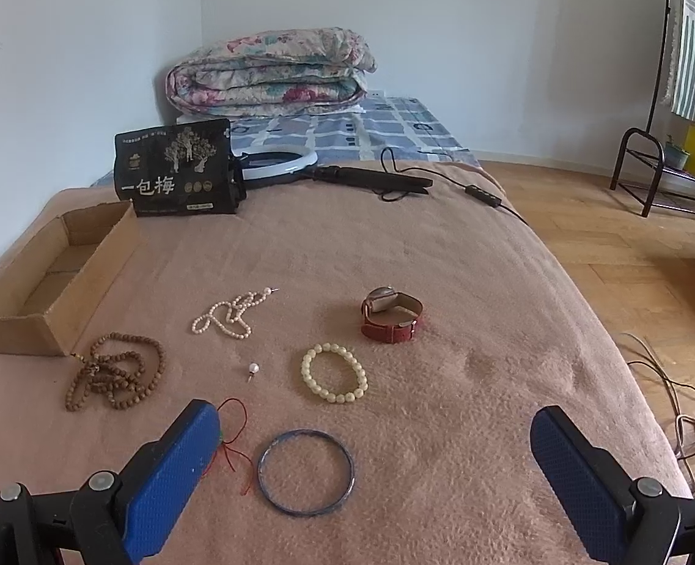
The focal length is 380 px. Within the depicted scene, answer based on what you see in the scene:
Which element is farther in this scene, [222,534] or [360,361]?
[360,361]

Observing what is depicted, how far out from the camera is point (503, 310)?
37.8 cm

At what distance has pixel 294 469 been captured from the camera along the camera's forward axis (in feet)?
0.808

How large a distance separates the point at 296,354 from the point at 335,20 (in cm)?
165.6

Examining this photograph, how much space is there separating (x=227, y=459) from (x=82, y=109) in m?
0.987

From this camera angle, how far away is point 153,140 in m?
0.538

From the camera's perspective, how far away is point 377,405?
0.290 meters

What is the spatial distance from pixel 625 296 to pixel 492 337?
0.878 metres

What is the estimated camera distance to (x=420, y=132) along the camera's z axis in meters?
1.054

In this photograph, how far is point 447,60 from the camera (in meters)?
1.517

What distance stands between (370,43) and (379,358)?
1643mm

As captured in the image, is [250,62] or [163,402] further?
[250,62]

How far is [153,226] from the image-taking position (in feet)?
1.815

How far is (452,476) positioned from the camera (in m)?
0.237

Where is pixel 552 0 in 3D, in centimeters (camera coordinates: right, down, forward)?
(97.2, -140.8, 125.2)

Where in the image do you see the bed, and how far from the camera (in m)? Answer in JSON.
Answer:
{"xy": [460, 541], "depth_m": 0.195}

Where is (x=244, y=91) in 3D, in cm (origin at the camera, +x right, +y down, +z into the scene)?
(-36.9, -67.1, 117.0)

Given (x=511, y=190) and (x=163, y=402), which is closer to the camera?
(x=163, y=402)
